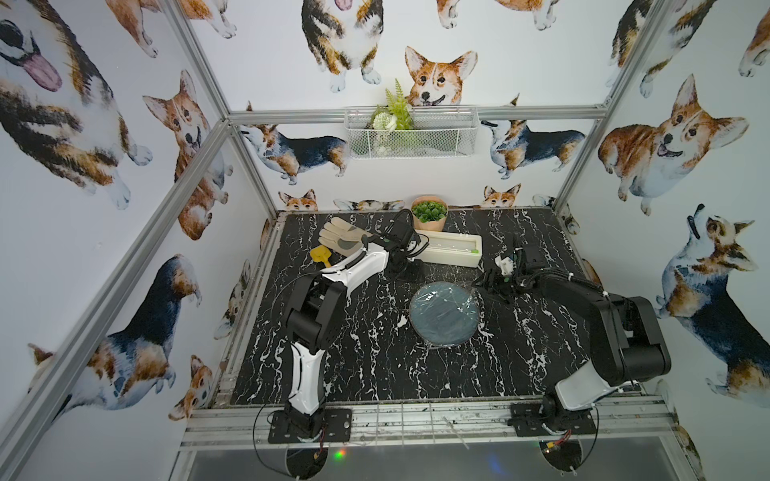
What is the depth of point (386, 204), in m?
1.262
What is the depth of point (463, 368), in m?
0.847
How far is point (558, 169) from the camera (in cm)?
114.3
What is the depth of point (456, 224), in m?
1.201
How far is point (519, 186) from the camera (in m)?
1.210
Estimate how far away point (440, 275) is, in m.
1.042
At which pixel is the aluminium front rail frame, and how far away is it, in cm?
(625, 422), 76.7 cm
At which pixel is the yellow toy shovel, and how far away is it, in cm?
(320, 253), 108.9 cm
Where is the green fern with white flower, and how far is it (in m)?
(394, 114), 0.834 m
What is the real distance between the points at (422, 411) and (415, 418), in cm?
2.8
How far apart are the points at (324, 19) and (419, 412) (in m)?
1.046
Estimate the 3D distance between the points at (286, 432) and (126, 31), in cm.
95.8
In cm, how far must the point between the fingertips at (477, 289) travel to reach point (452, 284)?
8.4
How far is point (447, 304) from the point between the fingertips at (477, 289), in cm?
10.7
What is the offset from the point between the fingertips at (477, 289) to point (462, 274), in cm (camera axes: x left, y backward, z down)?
2.5, -11.0, -3.4
